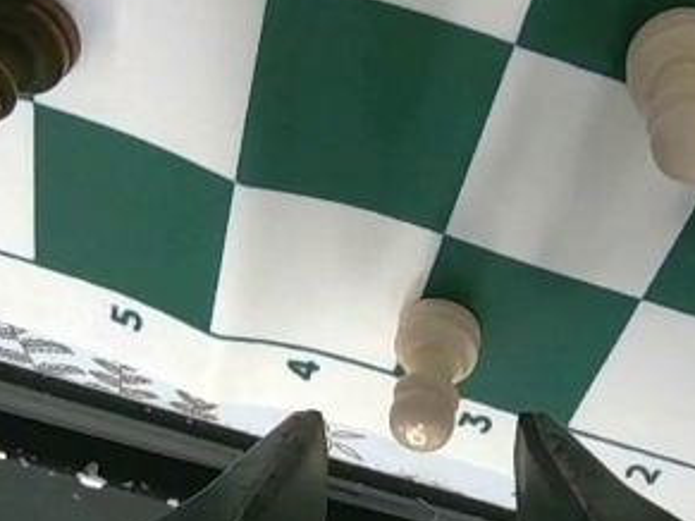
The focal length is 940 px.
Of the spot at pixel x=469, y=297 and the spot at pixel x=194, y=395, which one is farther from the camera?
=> The spot at pixel x=194, y=395.
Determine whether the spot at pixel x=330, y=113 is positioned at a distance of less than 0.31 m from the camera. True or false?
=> True.
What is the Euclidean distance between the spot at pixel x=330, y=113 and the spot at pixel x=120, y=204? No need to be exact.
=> Approximately 0.05 m.
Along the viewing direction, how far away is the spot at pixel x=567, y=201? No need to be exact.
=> Approximately 0.15 m.
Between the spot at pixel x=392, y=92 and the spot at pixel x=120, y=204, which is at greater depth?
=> The spot at pixel x=120, y=204.
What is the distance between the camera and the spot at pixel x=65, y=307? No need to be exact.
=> Approximately 0.19 m.
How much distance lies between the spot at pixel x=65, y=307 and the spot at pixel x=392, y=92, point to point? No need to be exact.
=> Approximately 0.09 m.
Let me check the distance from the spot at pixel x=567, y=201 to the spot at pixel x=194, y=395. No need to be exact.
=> Approximately 0.09 m.
